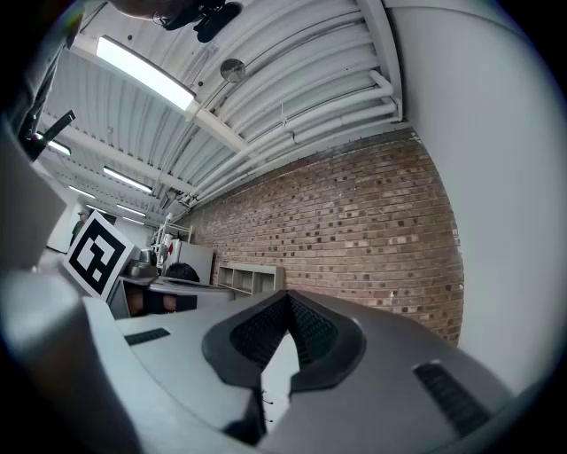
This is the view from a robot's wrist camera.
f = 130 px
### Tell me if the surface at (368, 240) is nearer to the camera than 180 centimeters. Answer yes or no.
Yes

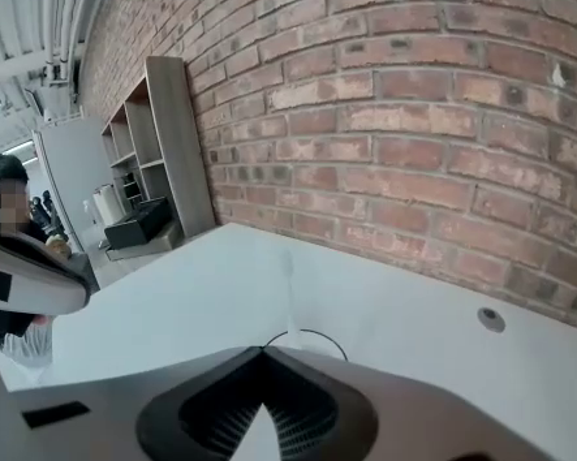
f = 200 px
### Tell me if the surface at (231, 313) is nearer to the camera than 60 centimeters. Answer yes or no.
Yes

